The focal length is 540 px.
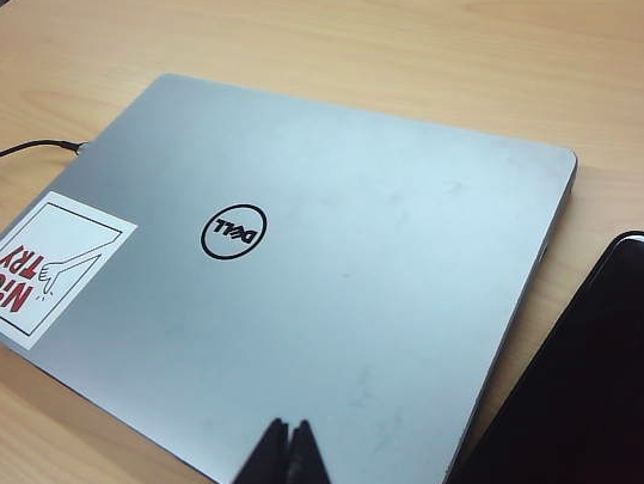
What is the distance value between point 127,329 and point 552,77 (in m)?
0.31

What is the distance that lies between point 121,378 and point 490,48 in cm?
32.6

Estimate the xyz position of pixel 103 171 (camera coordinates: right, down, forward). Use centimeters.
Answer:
(-15.1, -4.9, 38.2)

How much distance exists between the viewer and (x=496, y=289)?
0.25 meters

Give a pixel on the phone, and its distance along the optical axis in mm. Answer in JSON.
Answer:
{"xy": [600, 402], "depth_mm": 218}

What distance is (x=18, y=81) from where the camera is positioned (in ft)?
1.78

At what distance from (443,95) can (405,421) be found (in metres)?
0.23

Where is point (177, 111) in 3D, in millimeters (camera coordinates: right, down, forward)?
(-106, -96, 404)

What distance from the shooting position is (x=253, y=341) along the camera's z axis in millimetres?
270

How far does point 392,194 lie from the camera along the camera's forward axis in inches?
11.94

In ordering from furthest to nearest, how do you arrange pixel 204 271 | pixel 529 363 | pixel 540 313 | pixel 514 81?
pixel 514 81, pixel 204 271, pixel 540 313, pixel 529 363

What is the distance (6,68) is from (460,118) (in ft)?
1.55

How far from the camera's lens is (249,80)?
44.4 cm

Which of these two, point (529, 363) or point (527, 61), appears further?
point (527, 61)

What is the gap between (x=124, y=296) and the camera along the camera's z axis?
30.9cm

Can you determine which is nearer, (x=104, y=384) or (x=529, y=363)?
(x=529, y=363)

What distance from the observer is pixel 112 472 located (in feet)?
0.89

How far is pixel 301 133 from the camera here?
35.4cm
